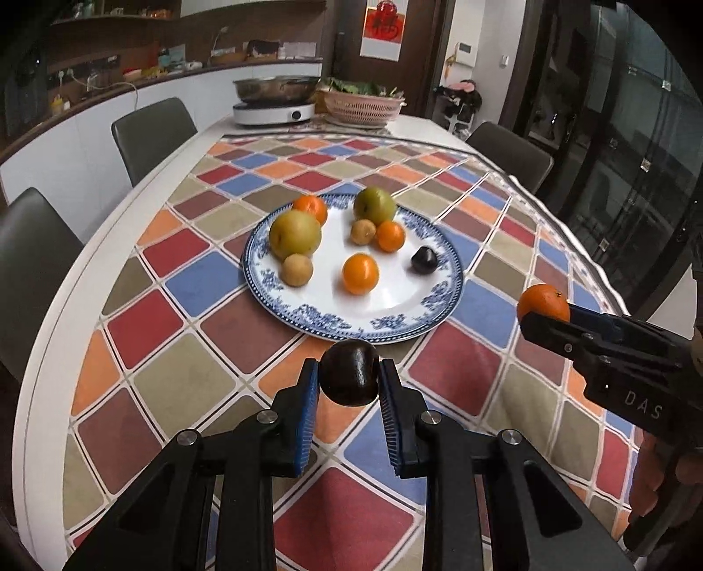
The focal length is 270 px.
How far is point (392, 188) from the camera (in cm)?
39.4
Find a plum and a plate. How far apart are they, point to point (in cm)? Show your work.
Plum: at (349, 374), depth ≈ 10.8 cm
Plate: at (440, 303), depth ≈ 22.6 cm
Gap across the image ≈ 8.3 cm
Depth gap = 22.6 − 10.8 = 11.8 cm
Total distance = √(gap across the image² + depth gap²) = √(8.3² + 11.8²) = 14.4 cm
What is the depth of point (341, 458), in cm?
14.8
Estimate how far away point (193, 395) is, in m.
0.160
